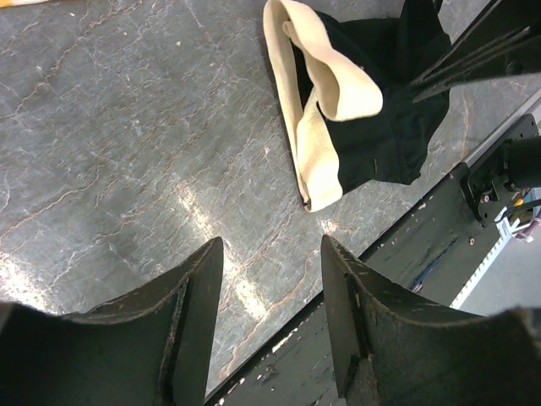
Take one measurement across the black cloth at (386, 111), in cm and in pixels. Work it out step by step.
Physical size ≈ 15.5 cm
Edge pixels: (383, 19), (390, 181)
Size in pixels = √((390 − 383)² + (181 − 19)²) = 162 px
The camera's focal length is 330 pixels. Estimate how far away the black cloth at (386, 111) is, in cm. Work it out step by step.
Distance from the camera = focal length × physical size / size in pixels = 330 × 15.5 / 162 = 31.6 cm
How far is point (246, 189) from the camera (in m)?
0.25
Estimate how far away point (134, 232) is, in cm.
20.8
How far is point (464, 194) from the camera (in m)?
0.38
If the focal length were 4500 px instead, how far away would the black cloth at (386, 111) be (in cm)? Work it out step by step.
Distance from the camera = focal length × physical size / size in pixels = 4500 × 15.5 / 162 = 430.6 cm
